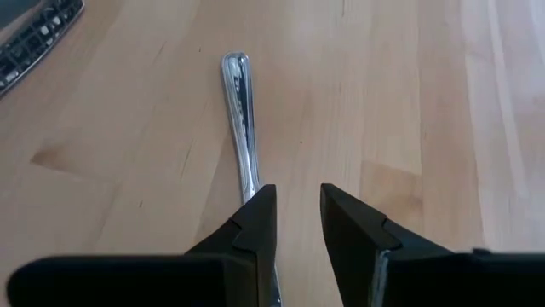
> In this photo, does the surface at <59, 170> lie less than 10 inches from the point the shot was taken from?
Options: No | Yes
Yes
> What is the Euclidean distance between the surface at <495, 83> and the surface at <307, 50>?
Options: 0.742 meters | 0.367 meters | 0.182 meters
0.182 meters
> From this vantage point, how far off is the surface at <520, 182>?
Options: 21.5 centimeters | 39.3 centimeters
21.5 centimeters
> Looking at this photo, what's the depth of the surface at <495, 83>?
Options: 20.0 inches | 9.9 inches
9.9 inches
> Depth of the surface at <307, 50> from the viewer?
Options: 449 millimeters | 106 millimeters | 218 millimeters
218 millimeters
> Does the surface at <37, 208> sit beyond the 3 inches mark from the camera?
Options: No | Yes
Yes
